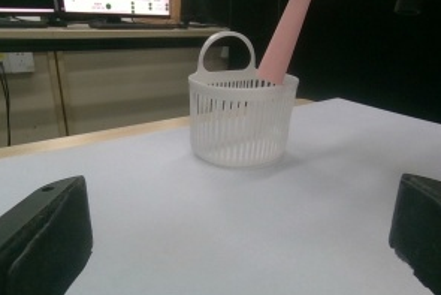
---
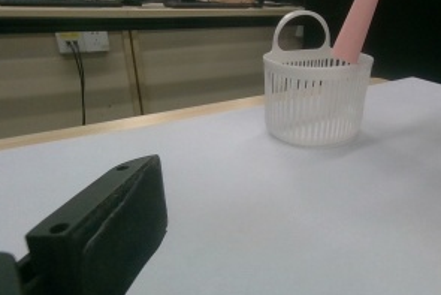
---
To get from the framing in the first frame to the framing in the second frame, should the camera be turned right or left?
left
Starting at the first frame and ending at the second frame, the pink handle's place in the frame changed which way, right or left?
right
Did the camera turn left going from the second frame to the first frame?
no
